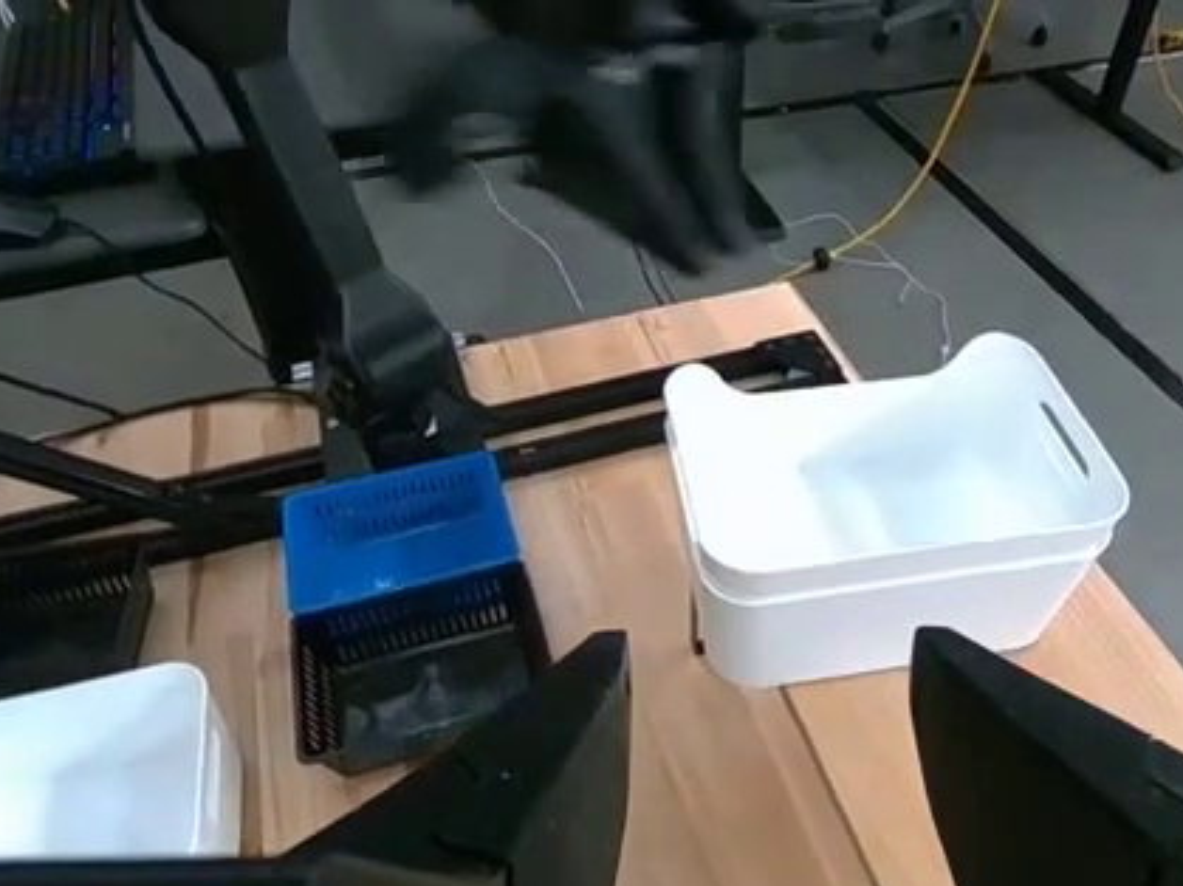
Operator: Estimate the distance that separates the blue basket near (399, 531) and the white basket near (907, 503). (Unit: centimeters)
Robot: 36.7 cm
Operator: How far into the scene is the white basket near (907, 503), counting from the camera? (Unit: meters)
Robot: 0.555 m
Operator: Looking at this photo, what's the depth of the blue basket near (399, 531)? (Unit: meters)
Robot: 0.675 m
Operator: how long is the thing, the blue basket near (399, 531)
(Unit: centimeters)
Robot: 15.5 cm
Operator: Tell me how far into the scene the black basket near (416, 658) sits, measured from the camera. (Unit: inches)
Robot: 25.3 in
